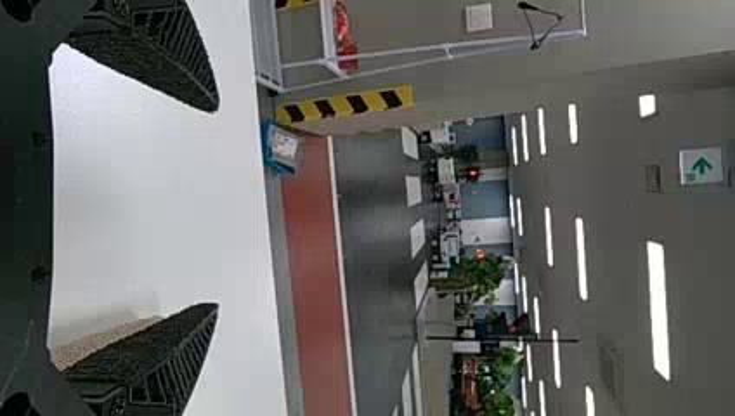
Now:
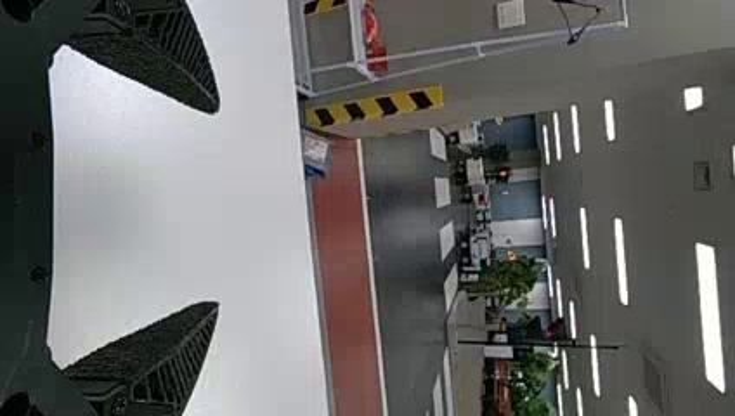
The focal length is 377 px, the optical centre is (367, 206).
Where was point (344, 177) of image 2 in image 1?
[314, 175]
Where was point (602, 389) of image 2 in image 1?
[562, 380]
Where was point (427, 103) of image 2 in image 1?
[397, 102]
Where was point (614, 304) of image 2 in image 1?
[574, 299]
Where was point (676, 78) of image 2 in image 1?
[632, 86]
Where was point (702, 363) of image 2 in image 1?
[651, 353]
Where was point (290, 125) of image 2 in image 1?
[249, 122]
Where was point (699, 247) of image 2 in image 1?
[650, 245]
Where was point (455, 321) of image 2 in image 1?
[424, 318]
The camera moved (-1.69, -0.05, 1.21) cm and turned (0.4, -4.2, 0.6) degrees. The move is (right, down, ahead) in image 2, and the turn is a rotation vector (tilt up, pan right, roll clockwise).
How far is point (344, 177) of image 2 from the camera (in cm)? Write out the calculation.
Same point in image 1: (314, 175)
Lens distortion: small
With the camera's turn undone = (314, 175) rotated by (-0.4, 4.2, -0.6) degrees = (342, 178)
Disparity in x = 342 − 344 = -2 px, too small to triangulate
Depth by eye ≈ 286.4 cm
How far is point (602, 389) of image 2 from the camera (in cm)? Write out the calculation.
Same point in image 1: (562, 380)
Lens distortion: small
With the camera's turn undone = (562, 380) rotated by (-0.4, 4.2, -0.6) degrees = (601, 388)
Disparity in x = 601 − 602 = -1 px, too small to triangulate
Depth by eye ≈ 718.7 cm
